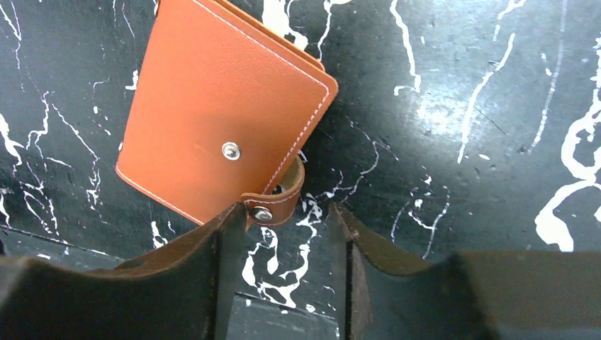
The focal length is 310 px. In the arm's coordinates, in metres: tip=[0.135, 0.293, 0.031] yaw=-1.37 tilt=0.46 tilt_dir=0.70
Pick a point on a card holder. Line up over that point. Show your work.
Card holder: at (234, 95)
Where the gripper would land: (284, 209)
Gap right in the image ≈ -0.018 m
Gap up in the image ≈ 0.055 m
Image right, in the arm's axes = (cos(yaw), sin(yaw)) = (cos(-1.37), sin(-1.37)) = (0.199, -0.980)
Image up, in the arm's axes = (-sin(yaw), cos(yaw)) = (0.980, 0.199)
Move = gap right × image right + gap up × image up = -0.018 × (0.199, -0.980) + 0.055 × (0.980, 0.199) = (0.050, 0.029) m
Goal = tip + move = (0.135, 0.293) + (0.050, 0.029) = (0.185, 0.322) m
Distance to move = √(0.050² + 0.029²) = 0.058 m
Lined up to begin with (within 0.02 m)? 0.058 ≥ 0.02, so no
